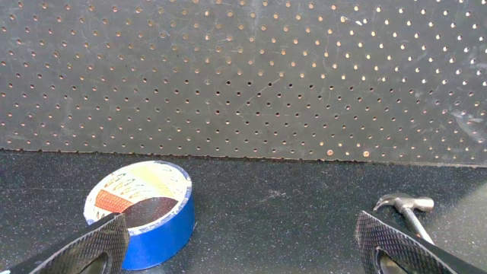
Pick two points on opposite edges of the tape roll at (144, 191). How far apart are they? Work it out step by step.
Actual span ≈ 9.5 cm
Opposite edges: (116, 170), (178, 250)
Span in pixels = sqrt((178 - 116)^2 + (250 - 170)^2) = 101 px
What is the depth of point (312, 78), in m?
0.303
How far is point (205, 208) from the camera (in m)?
0.273
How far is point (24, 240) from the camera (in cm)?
23.4
